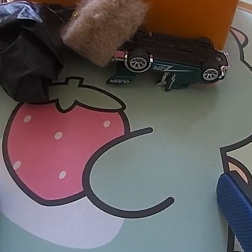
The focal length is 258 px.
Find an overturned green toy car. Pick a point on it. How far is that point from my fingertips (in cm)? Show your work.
Where the fingertips would meet: at (110, 166), depth: about 12.9 cm
Overturned green toy car: at (171, 64), depth: about 14.2 cm
Ahead = object depth - fingertip depth = 14.2 - 12.9 = 1.3 cm
Right of the fingertips: about 3.4 cm
Down from the fingertips: about -5.4 cm
Straight-line distance = sqrt(ahead^2 + right^2 + down^2) = sqrt(1.3^2 + 3.4^2 + (-5.4)^2) = 6.5 cm
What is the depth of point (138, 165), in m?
0.126
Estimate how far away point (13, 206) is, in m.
0.110
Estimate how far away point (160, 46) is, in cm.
14.5
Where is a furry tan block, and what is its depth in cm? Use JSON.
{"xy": [106, 25], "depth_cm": 12.9}
